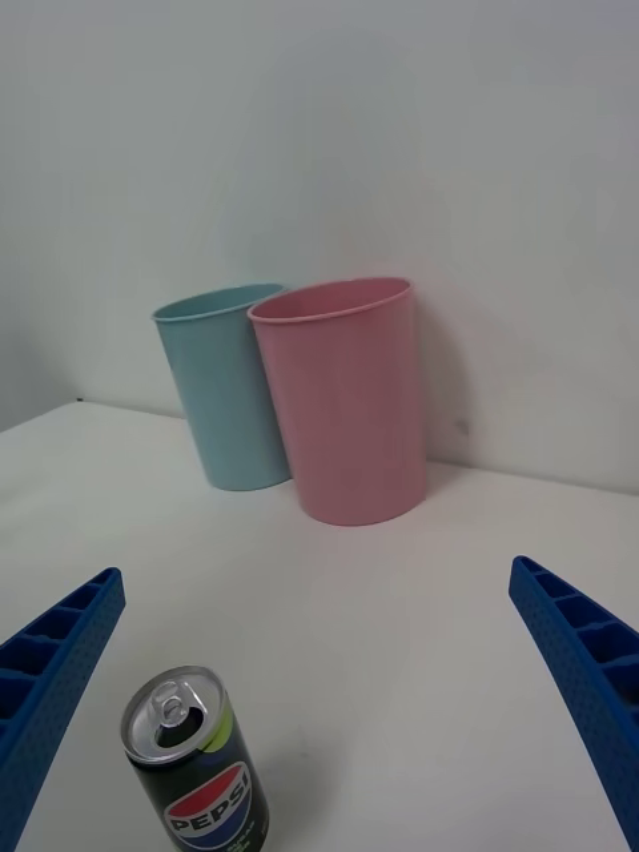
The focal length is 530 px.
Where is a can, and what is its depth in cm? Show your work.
Pixel: (187, 743)
Opposite edges: (142, 786), (245, 749)
Apparent size = √((245 - 142)² + (786 - 749)²) = 109 px
Physical size ≈ 5.0 cm
Distance from the camera = focal length × physical size / apparent size = 530 × 5.0 / 109 = 24.3 cm
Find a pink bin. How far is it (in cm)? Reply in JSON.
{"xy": [345, 380], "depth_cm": 47.2}
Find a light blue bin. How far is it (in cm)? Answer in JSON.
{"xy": [213, 356], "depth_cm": 56.8}
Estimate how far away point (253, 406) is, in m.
0.60
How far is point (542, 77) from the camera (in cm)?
41.0
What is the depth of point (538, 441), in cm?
54.2
